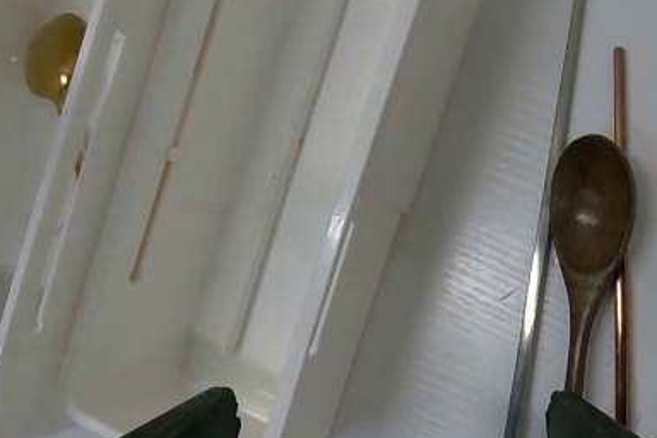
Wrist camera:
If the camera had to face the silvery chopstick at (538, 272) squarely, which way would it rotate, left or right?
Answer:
right
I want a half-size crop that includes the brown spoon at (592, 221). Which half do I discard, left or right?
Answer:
left
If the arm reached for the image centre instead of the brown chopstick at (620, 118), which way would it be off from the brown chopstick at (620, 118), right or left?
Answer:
left
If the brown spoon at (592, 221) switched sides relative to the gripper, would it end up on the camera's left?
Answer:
yes
